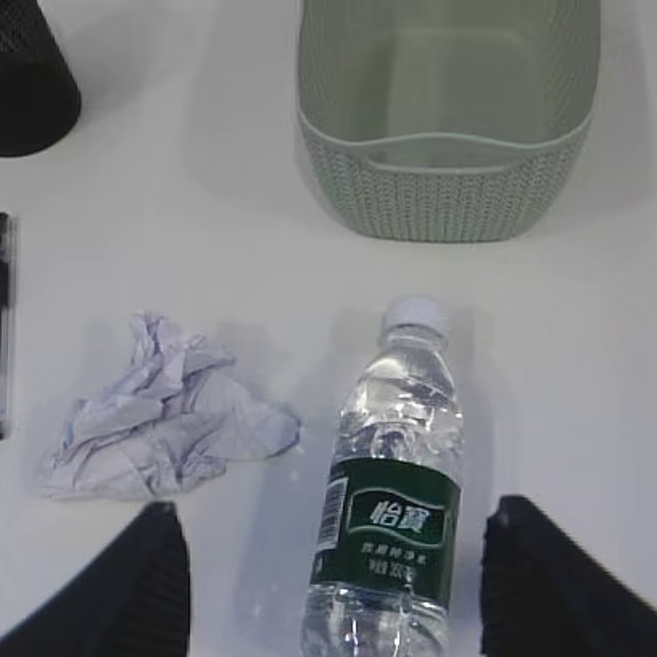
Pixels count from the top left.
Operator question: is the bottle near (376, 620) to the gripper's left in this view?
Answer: no
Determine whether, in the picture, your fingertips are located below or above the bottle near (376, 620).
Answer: above
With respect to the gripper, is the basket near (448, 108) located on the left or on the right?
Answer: right
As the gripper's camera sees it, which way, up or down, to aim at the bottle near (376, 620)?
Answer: down
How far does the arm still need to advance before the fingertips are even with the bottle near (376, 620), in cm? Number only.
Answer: 14.0
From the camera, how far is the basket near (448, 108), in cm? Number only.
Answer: 50.3
